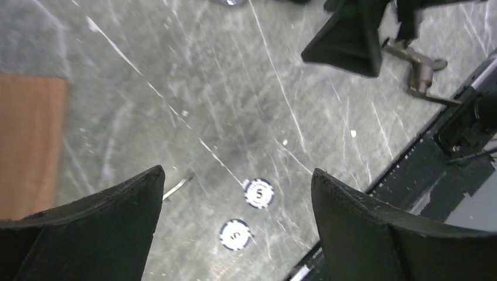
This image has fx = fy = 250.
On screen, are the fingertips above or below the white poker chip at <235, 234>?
above

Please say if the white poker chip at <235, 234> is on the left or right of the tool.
left

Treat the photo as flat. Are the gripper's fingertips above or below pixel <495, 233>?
above

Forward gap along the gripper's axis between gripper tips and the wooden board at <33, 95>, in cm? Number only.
14.8

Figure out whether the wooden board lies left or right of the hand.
left

